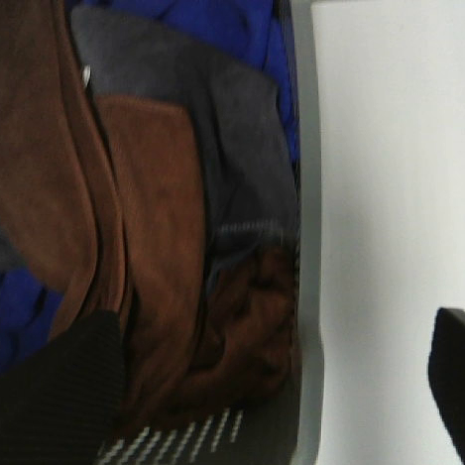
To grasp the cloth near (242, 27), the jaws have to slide left.
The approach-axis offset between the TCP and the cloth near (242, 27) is 302 mm.
